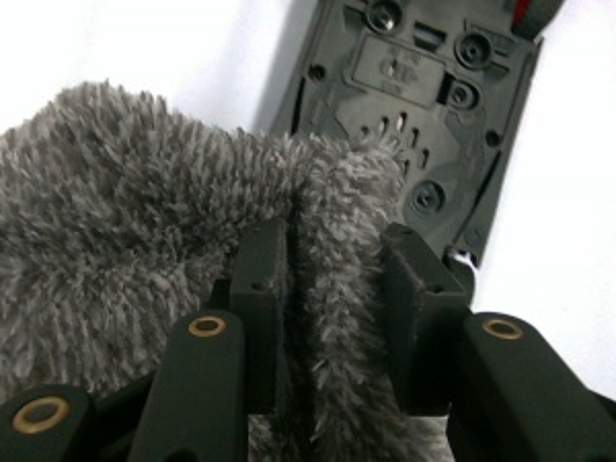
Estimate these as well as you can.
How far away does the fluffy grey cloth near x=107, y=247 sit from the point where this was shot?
Its depth is about 10.2 centimeters.
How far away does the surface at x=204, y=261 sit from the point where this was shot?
Its depth is about 10.7 centimeters.
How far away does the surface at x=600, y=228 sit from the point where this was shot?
Its depth is about 16.5 centimeters.
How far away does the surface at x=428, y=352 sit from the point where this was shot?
Its depth is about 7.6 centimeters.
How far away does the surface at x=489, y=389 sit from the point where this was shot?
Its depth is about 6.1 centimeters.
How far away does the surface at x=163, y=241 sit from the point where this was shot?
Its depth is about 10.5 centimeters.
